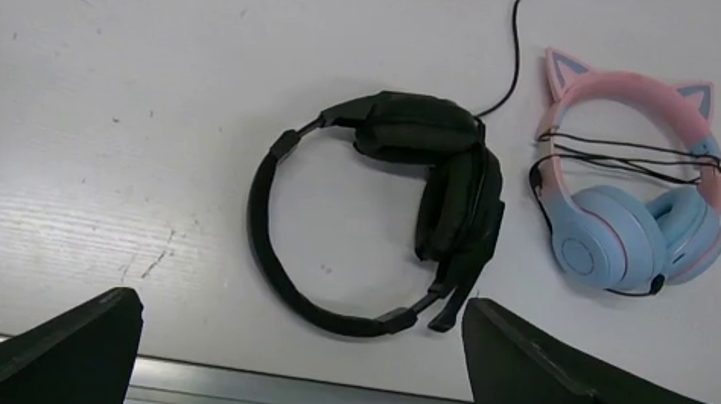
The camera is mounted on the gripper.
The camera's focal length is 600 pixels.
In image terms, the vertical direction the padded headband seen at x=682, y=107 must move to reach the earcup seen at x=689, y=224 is down.
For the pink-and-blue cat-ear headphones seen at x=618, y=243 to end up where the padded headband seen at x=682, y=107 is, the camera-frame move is 4.1in right, 4.9in up and 3.5in forward.
